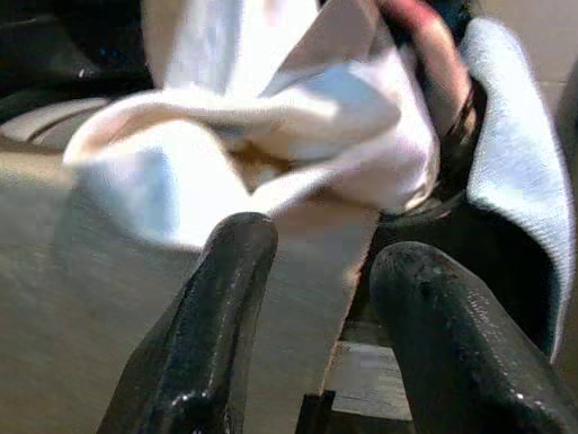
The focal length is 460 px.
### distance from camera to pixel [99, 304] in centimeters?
24.7cm

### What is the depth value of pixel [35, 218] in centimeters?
24.2cm

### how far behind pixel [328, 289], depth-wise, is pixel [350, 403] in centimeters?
3.2cm

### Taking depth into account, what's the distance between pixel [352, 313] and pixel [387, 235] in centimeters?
4.1cm

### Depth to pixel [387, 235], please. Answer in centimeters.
21.9cm

